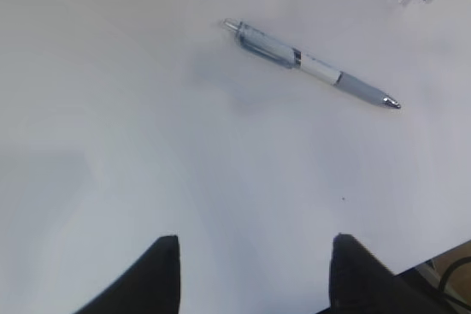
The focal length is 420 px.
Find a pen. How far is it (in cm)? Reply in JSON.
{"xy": [254, 40], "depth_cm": 31.4}
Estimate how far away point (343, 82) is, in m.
0.323
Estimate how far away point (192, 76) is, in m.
0.307
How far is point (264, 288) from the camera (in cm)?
30.8
